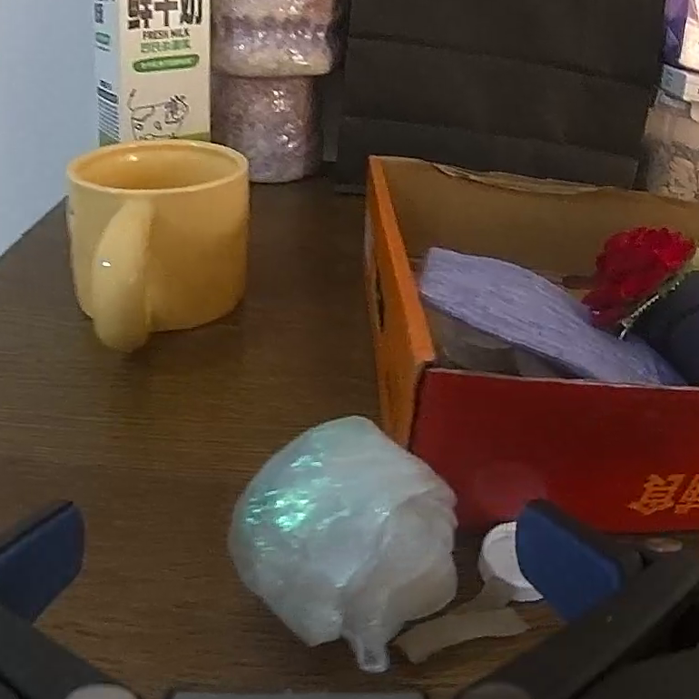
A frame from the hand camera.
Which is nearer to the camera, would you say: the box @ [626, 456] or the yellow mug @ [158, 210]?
The box
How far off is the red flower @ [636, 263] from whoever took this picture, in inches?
11 in
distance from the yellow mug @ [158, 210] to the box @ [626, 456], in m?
0.23 m
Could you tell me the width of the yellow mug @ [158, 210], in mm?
92 mm
